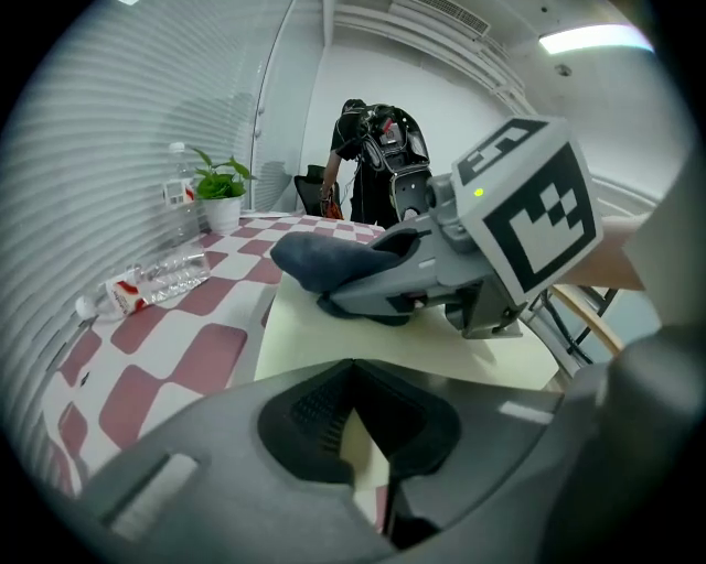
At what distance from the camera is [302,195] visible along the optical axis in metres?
1.400

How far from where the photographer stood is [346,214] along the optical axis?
6.369 feet

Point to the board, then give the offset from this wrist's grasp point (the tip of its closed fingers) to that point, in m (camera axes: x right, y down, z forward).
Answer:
(441, 342), offset (0.074, 0.005, 0.027)

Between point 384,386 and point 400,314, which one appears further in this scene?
point 400,314

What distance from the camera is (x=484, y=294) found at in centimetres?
7.2

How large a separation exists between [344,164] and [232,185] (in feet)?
5.522

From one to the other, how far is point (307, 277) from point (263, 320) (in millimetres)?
111

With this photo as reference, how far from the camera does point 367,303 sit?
125mm

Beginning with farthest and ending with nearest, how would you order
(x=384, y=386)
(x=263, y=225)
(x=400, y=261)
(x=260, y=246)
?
(x=263, y=225) > (x=260, y=246) > (x=400, y=261) > (x=384, y=386)

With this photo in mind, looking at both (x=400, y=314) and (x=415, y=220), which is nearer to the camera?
(x=400, y=314)

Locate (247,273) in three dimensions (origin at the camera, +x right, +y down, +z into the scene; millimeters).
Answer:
(-184, -9, 264)

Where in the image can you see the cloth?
[325,255]

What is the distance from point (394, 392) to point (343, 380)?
4.0cm

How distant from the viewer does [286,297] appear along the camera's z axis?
0.500ft

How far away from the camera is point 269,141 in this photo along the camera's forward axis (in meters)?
0.683

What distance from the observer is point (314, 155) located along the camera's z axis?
149.7 cm

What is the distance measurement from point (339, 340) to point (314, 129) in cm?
204.1

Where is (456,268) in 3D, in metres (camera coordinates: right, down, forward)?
(0.054, -0.005, 0.079)

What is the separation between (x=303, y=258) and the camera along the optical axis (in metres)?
0.130
